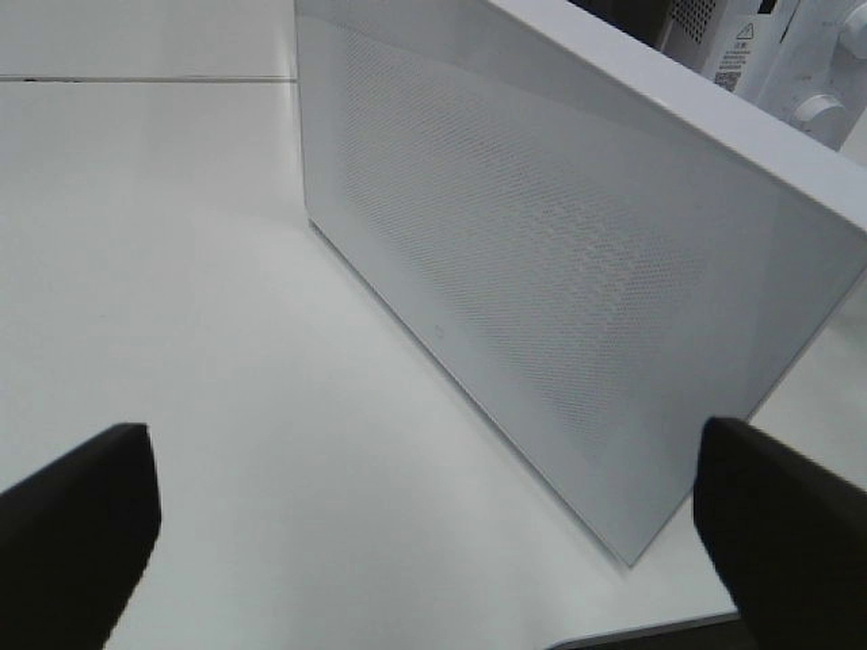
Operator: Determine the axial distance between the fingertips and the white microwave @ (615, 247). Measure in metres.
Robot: 0.155
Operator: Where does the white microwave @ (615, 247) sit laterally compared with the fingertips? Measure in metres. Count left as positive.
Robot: -0.076
